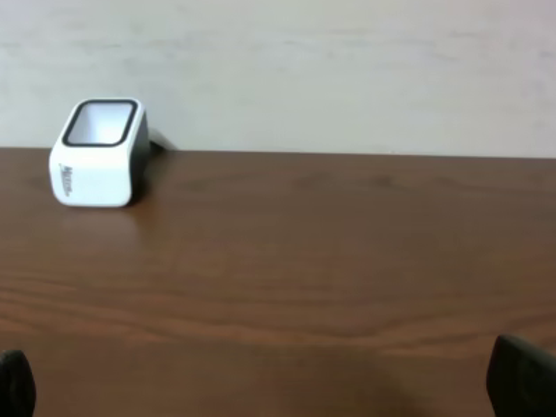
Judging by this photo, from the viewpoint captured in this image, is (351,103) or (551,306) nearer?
(551,306)

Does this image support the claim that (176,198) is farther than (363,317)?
Yes

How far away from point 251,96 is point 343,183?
162mm

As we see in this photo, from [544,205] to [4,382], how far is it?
52.8cm

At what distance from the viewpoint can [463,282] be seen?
380mm

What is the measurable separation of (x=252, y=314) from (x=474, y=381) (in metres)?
0.156

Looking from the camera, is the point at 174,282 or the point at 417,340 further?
the point at 174,282

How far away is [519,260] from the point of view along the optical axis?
40.8 cm

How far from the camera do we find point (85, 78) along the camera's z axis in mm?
572

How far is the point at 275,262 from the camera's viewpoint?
1.309 feet

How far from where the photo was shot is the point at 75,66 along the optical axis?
564mm

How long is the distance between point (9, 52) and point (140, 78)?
17.2 centimetres

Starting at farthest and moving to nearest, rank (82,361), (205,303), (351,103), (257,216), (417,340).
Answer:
(351,103), (257,216), (205,303), (417,340), (82,361)

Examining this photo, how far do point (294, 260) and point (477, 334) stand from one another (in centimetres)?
15.4

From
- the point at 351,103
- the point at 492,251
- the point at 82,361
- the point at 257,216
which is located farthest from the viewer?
the point at 351,103

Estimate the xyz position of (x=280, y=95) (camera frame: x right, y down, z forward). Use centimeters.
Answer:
(0.2, -14.1, 57.2)

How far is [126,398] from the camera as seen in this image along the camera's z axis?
0.901 ft

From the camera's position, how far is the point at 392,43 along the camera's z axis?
535 mm

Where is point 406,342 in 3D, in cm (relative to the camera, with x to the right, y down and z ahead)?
(9.0, 9.4, 32.1)

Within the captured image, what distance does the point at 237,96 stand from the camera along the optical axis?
57.5 centimetres

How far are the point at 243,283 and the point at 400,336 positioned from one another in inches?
5.08

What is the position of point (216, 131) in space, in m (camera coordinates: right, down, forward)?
(-0.082, -0.101, 0.600)

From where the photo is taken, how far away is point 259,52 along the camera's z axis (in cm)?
54.6
